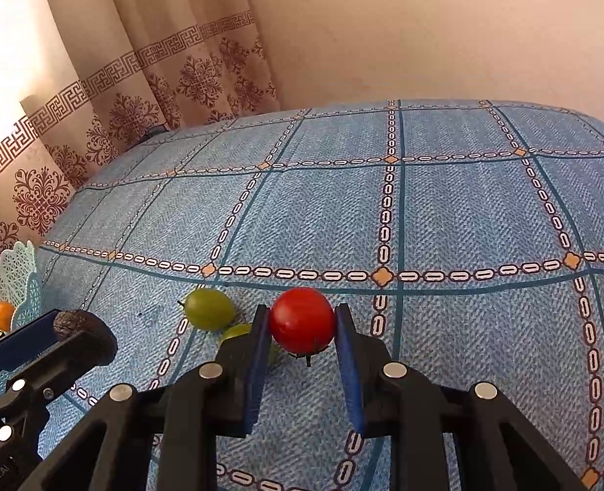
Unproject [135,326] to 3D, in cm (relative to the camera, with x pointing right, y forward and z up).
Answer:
(-12.6, 19.8, -6.2)

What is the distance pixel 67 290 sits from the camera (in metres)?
0.245

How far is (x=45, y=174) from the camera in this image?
35.8 centimetres

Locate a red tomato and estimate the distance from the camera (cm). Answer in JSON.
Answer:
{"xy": [301, 318], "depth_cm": 11.2}

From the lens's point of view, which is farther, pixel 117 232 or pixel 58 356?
pixel 117 232

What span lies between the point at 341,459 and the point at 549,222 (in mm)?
192

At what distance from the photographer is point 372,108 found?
1.148 feet

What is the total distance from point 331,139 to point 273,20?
787 mm

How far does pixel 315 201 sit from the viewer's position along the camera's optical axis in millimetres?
240

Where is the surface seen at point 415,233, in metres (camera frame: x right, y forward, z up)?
(0.075, 0.190, 0.007)

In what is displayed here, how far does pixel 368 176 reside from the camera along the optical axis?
0.805 ft

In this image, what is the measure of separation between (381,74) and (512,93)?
43.9 cm

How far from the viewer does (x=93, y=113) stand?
0.428 metres

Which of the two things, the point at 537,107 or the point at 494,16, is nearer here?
the point at 537,107

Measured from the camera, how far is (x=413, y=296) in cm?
16.3

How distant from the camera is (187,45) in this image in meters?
0.562

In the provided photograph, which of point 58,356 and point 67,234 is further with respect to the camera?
point 67,234

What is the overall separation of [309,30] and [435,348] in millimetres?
978
